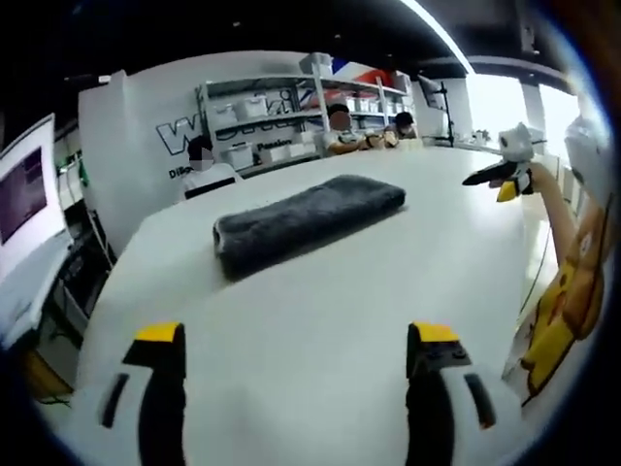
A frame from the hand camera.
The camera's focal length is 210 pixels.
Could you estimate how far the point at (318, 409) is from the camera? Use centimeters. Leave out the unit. 10.4
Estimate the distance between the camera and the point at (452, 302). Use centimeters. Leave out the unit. 15.9
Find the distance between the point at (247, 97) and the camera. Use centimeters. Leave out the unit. 234.2
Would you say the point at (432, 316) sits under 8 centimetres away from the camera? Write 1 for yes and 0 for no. 0
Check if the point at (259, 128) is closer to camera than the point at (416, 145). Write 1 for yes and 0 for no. 0
